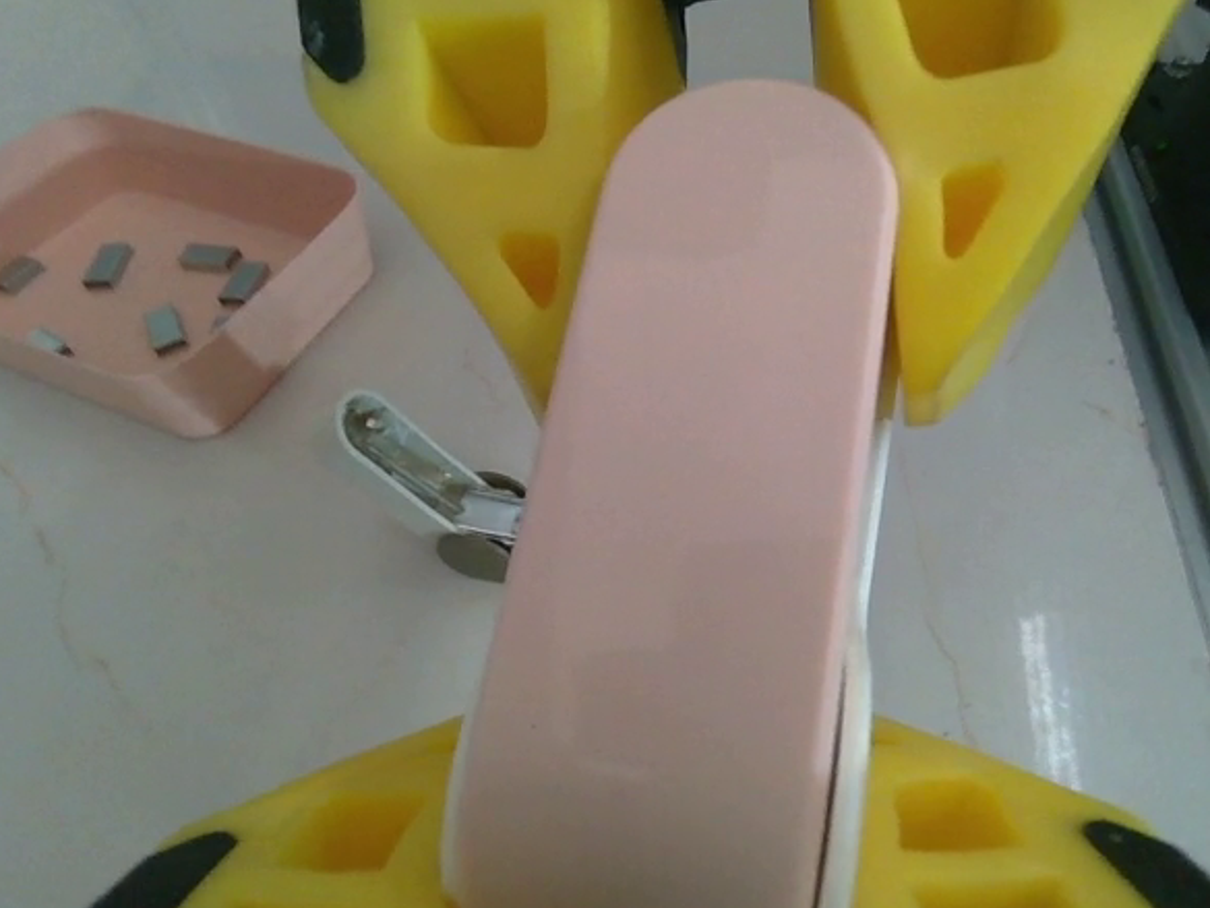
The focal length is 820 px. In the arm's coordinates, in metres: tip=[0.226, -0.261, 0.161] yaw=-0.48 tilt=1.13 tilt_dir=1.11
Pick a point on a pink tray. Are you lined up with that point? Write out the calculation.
Pink tray: at (94, 178)
Where the gripper would land if lowered straight down: (658, 744)
Error right in the picture ≈ -0.284 m
Error up in the picture ≈ 0.322 m
Picture right, in the arm's axes = (cos(yaw), sin(yaw)) = (cos(-0.48), sin(-0.48)) = (0.887, -0.462)
Picture up, in the arm's axes = (-sin(yaw), cos(yaw)) = (0.462, 0.887)
Move = error right * picture right + error up * picture up = -0.284 * (0.887, -0.462) + 0.322 * (0.462, 0.887) = (-0.103, 0.417) m
Target = tip + move = (0.226, -0.261) + (-0.103, 0.417) = (0.123, 0.156) m
Length of the move = sqrt((-0.103)^2 + 0.417^2) = 0.430 m
Lined up (within 0.02 m)? 0.430 >= 0.02, so no
